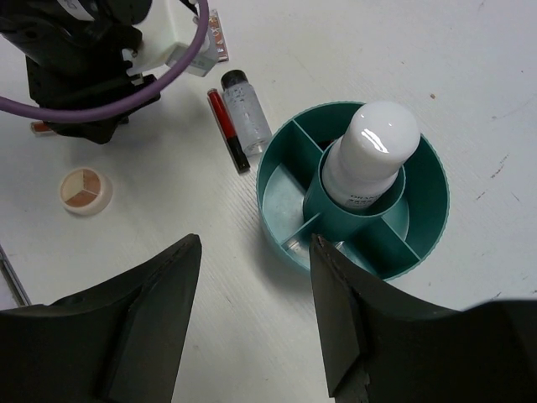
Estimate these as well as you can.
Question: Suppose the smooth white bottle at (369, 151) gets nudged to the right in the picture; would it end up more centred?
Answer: no

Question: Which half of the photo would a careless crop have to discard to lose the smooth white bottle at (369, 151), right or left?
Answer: right

